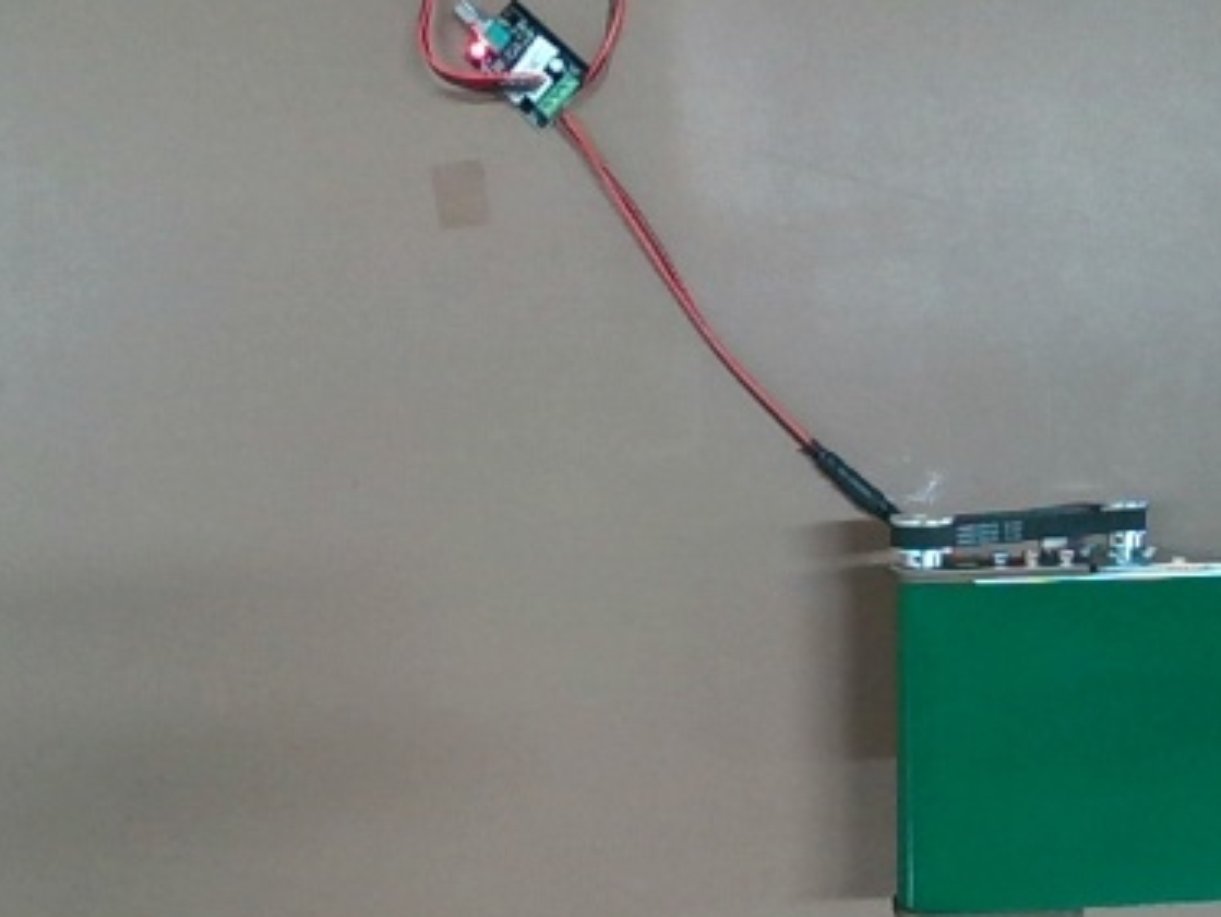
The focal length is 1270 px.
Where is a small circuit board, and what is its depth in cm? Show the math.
Location: (509, 47)
Edge pixels: (469, 4), (568, 104)
Apparent size = √((568 - 469)² + (104 - 4)²) = 141 px
Physical size ≈ 6.4 cm
Depth = focal length × physical size / apparent size = 1270 × 6.4 / 141 = 57.6 cm
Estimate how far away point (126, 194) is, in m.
0.587
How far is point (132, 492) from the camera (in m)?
0.604
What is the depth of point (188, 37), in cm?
57.8
